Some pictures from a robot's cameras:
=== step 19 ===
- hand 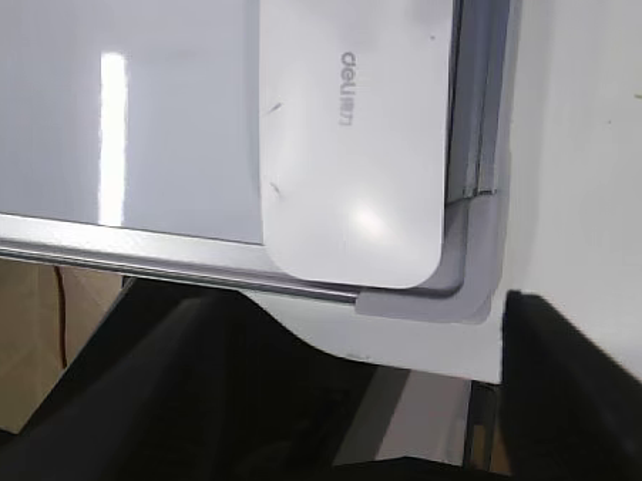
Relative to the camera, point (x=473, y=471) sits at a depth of 30 cm.
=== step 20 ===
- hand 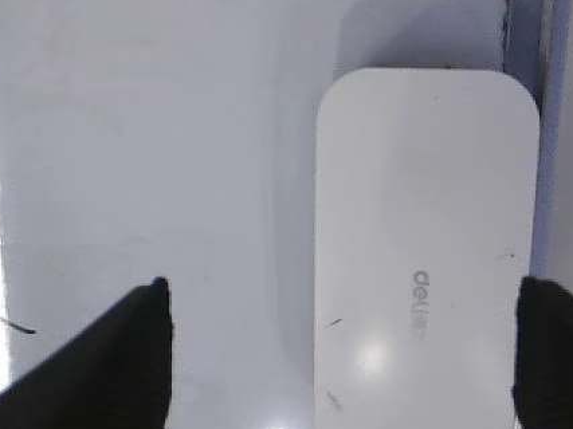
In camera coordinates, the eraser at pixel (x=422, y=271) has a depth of 18 cm.
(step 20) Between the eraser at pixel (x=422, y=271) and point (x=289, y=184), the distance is 6 cm.
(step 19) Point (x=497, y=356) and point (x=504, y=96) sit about 10 cm from each other.
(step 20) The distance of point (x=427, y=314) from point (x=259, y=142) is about 8 cm.
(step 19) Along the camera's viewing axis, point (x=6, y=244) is 30 cm out.
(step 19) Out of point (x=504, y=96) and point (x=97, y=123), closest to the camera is point (x=504, y=96).
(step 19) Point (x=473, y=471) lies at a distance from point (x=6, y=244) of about 22 cm.
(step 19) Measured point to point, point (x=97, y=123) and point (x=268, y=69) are 9 cm apart.
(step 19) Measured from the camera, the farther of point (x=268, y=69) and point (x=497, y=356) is point (x=497, y=356).
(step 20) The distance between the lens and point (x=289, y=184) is 22 cm.
